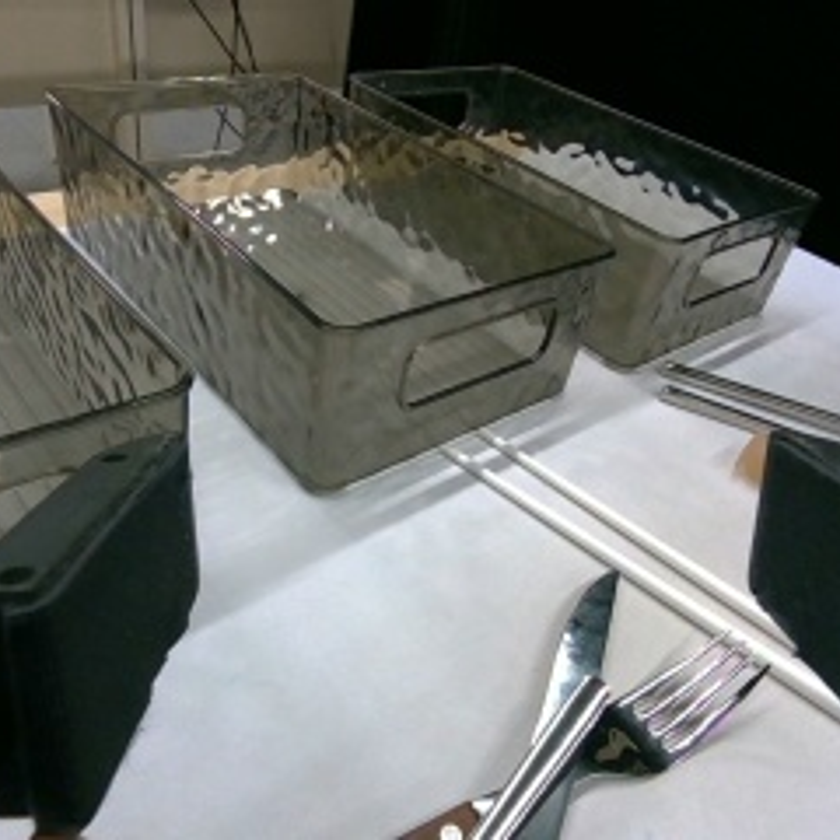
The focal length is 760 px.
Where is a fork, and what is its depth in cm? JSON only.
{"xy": [631, 736], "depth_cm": 22.9}
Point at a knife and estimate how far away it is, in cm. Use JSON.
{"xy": [582, 638], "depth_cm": 24.9}
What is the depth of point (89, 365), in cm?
28.3
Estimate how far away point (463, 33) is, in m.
0.963
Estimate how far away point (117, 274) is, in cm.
38.3
